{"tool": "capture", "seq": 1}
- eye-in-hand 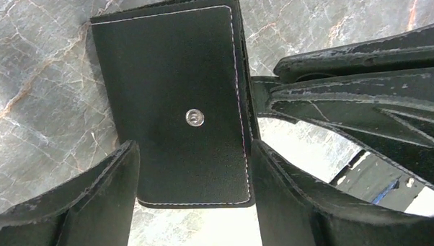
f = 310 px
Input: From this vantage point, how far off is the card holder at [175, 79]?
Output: approximately 14.0 centimeters
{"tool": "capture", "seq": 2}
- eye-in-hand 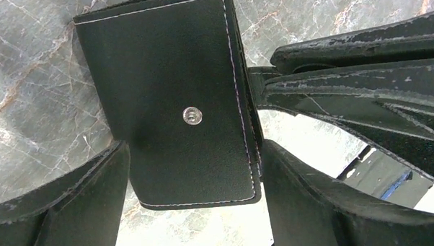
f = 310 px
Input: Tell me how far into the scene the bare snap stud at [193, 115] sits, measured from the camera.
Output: approximately 13.8 centimeters
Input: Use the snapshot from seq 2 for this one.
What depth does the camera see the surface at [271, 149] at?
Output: approximately 13.2 centimeters
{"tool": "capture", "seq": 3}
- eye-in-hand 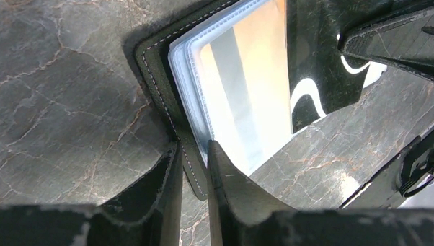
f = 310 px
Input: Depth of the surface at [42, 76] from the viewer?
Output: approximately 10.1 centimeters
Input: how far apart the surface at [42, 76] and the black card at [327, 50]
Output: approximately 13.8 centimeters
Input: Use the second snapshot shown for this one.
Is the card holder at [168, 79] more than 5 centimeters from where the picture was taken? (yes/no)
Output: yes
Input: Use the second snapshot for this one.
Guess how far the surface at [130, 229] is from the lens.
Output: approximately 18.9 centimeters
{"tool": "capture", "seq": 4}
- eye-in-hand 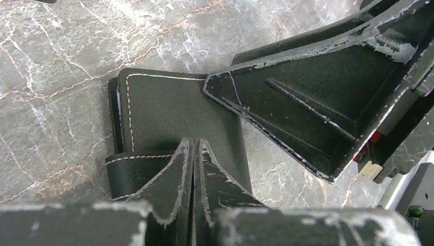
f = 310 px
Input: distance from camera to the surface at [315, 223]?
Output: approximately 3.4 centimeters
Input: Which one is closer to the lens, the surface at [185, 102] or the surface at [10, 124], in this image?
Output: the surface at [10, 124]
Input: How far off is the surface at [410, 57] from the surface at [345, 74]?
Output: approximately 2.5 centimeters
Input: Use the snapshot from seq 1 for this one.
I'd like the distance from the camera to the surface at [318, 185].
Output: approximately 9.4 centimeters
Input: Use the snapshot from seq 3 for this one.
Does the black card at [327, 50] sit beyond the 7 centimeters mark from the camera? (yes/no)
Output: yes
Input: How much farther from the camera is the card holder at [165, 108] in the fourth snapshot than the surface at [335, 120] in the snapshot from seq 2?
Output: 4.3 centimeters
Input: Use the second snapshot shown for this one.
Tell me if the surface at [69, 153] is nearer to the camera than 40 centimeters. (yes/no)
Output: yes
